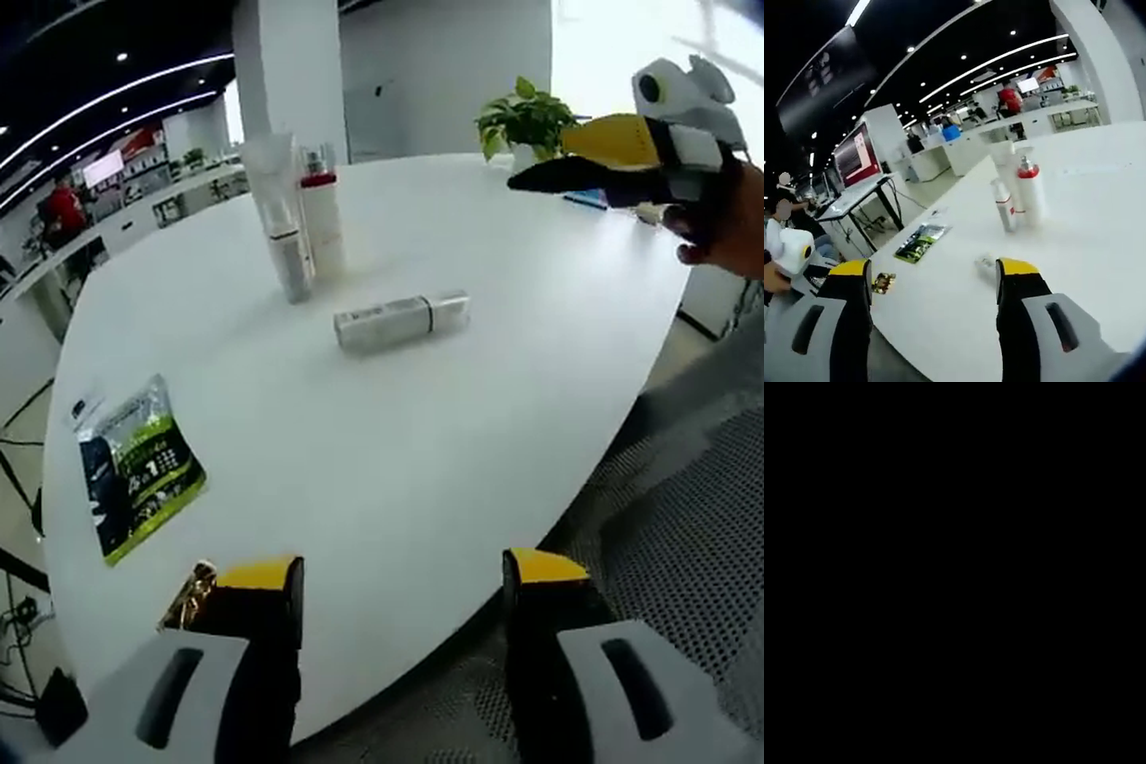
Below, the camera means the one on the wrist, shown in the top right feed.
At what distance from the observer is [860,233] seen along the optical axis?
1440 millimetres

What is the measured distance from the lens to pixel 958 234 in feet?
1.377

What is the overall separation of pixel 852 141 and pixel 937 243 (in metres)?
0.570

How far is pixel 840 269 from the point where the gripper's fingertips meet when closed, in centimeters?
8.2

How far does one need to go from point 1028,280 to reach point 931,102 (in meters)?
5.919

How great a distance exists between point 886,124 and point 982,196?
4619mm

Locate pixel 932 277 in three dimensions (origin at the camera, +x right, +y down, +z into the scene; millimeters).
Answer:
(-42, 178, 313)

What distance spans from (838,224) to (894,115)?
3.992 metres

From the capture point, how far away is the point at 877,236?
2133 millimetres

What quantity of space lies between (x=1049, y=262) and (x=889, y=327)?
300 mm

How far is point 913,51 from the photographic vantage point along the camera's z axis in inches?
89.91

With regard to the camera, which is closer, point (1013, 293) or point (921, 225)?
point (1013, 293)

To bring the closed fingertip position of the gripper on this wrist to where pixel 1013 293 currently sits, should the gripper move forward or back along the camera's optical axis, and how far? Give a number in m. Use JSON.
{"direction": "back", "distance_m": 0.059}

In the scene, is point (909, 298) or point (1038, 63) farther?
point (1038, 63)

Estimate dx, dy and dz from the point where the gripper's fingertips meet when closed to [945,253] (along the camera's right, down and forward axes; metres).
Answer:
(-0.016, 0.092, 0.243)

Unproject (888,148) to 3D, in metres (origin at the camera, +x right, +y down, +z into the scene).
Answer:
(-1.809, -1.181, 4.275)

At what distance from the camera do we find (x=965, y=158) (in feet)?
9.972

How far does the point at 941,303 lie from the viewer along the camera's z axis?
0.798 feet

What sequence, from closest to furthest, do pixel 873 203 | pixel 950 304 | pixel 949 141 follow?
pixel 950 304 < pixel 873 203 < pixel 949 141

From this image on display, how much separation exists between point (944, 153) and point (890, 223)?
2.534 m

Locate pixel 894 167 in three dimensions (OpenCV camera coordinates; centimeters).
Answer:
(-166.7, -65.1, 439.6)

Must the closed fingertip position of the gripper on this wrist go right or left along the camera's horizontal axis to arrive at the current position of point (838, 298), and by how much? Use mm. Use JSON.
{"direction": "left", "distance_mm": 44}

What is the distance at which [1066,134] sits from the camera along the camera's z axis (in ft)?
2.566

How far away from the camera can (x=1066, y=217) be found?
304mm

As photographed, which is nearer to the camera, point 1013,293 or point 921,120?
point 1013,293

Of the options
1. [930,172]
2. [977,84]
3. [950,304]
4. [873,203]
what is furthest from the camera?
[977,84]

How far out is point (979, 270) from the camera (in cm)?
28.8
